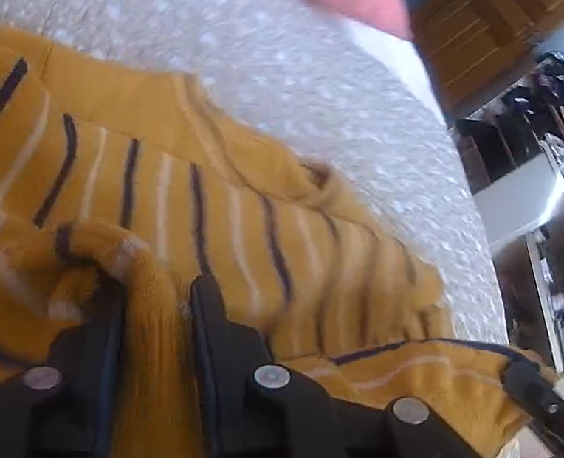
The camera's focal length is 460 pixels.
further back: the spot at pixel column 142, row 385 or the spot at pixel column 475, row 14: spot at pixel column 475, row 14
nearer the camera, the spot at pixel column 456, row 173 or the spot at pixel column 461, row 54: spot at pixel column 456, row 173
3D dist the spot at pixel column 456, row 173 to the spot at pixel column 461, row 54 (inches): 96.4
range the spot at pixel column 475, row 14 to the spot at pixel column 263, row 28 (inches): 117.0
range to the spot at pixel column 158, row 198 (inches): 8.6
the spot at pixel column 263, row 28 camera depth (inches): 16.8
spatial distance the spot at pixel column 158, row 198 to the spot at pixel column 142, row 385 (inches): 5.3
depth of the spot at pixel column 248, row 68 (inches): 14.7
